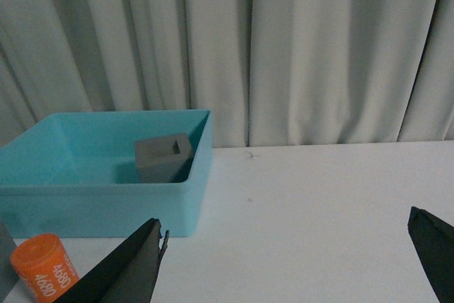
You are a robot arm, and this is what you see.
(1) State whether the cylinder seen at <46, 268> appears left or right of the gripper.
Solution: Left
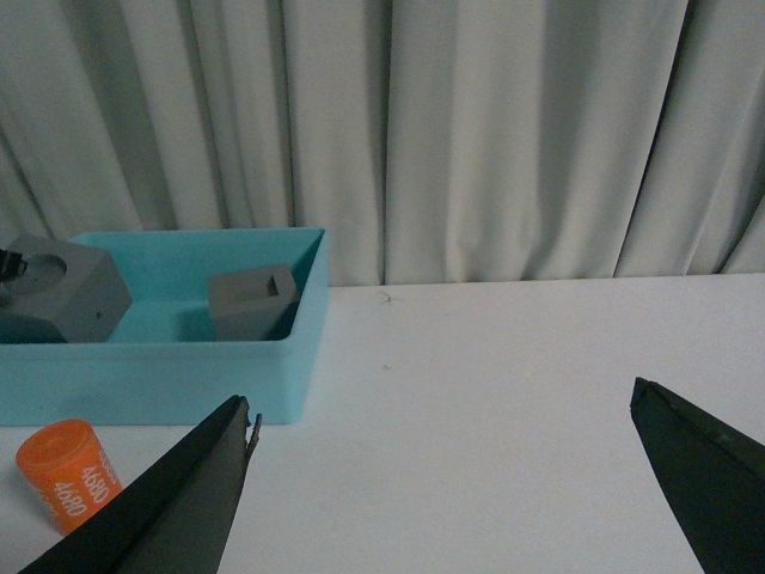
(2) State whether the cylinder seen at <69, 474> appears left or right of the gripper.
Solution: Left
